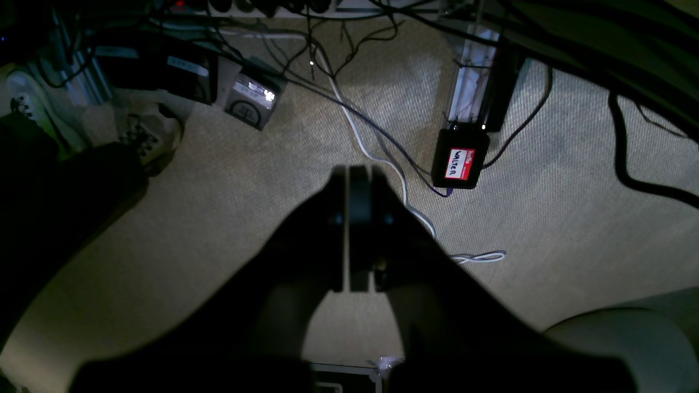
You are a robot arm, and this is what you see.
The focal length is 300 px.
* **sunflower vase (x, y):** Sunflower vase not found
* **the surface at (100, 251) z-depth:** 108.1 centimeters
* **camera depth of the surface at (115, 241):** 103.8 centimeters
